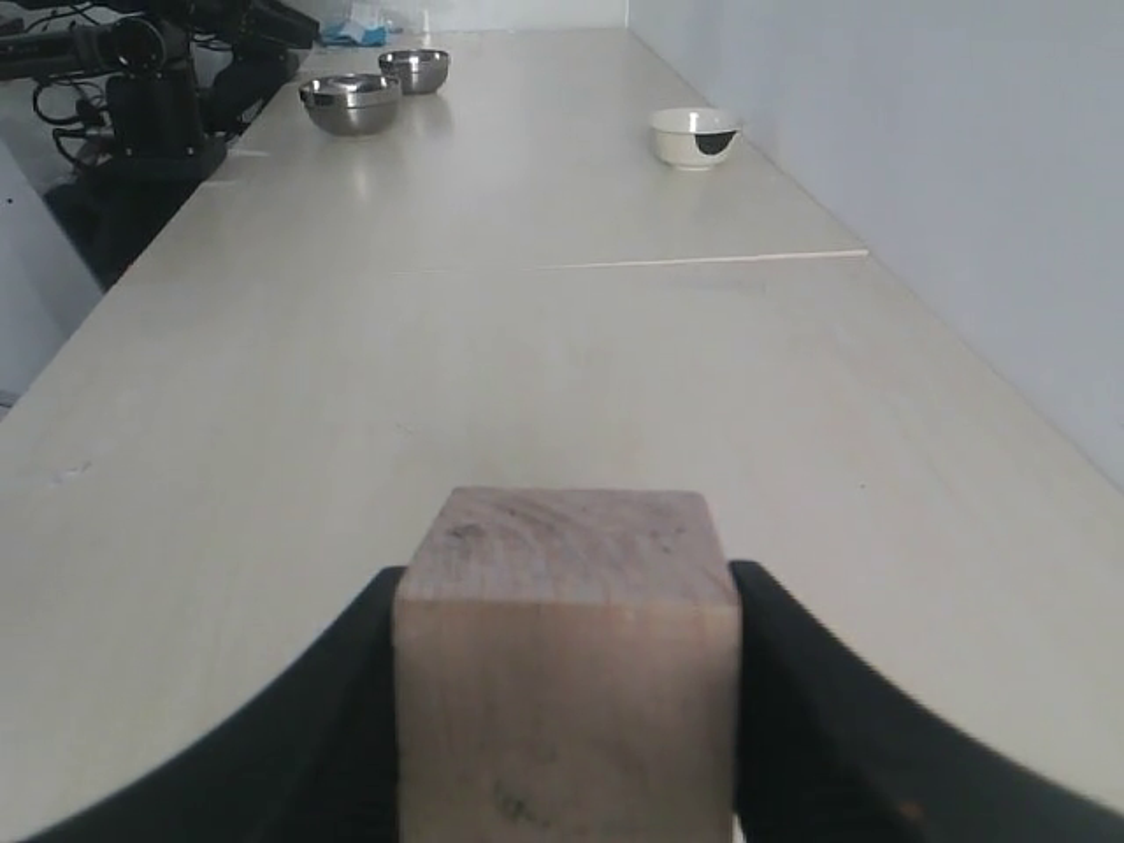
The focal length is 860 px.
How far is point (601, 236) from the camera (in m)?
0.896
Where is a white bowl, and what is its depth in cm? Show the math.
Pixel: (692, 139)
Edges: (654, 139), (733, 139)
Apparent size = 733 - 654 = 79 px
Actual size: about 9.9 cm
Depth = focal length * actual size / apparent size = 860 * 9.9 / 79 = 107.8 cm
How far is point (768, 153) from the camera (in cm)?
113.0
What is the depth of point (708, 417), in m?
0.596
